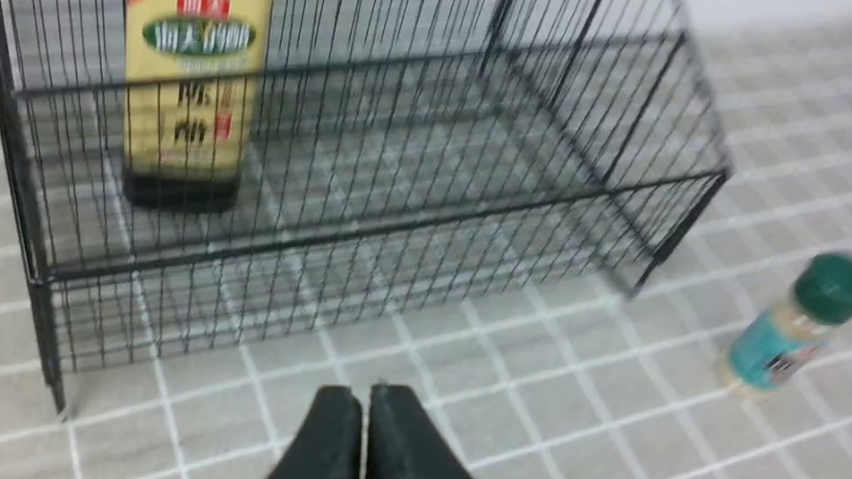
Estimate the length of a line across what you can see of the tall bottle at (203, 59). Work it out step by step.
Actual span ~ 6.2 cm
Edge pixels: (126, 58), (263, 61)
Span in the image = sqrt((263 - 126)**2 + (61 - 58)**2) = 137 px
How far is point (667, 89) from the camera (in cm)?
73.3
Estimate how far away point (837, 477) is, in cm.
47.9
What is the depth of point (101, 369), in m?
0.43
